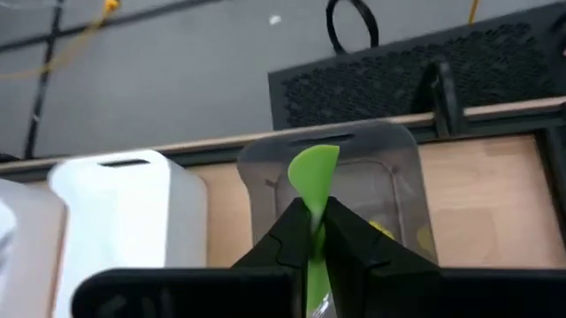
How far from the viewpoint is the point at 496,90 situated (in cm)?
47.8

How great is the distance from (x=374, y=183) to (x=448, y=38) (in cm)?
45.5

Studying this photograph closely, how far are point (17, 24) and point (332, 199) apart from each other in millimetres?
2539

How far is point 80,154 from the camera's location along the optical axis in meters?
1.403

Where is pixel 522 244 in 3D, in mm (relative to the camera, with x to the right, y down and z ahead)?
(203, 71, 241)

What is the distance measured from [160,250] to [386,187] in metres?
0.209

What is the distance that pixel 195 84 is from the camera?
1338 millimetres

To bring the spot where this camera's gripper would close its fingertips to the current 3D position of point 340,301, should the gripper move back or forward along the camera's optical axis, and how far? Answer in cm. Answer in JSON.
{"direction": "back", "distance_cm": 3.4}

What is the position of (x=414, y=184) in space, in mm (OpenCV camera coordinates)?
(120, 22, 261)

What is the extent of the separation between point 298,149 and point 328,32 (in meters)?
1.062

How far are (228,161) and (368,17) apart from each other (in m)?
0.867

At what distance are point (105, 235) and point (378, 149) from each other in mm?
301

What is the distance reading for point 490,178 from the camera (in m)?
0.257

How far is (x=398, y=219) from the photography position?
0.864ft

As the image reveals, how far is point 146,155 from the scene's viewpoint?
10.28 inches

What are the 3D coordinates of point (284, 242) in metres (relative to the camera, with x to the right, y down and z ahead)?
(0.000, 0.020, 0.069)

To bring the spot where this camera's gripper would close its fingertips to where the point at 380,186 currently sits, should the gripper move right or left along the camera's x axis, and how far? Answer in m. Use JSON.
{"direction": "right", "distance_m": 0.083}

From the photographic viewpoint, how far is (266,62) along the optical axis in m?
1.278

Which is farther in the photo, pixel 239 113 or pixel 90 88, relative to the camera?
pixel 90 88

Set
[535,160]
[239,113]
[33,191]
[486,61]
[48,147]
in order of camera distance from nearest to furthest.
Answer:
[535,160] < [33,191] < [486,61] < [239,113] < [48,147]

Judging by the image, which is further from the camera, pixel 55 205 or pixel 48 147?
pixel 48 147

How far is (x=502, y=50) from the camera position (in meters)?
0.497

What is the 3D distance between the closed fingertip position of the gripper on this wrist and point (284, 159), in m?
0.167

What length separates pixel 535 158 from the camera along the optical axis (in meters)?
0.252

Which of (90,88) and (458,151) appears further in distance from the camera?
(90,88)

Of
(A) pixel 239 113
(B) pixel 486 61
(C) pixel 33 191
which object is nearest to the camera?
(C) pixel 33 191

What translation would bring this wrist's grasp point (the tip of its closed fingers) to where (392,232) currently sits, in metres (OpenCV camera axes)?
(0.089, 0.048, 0.152)
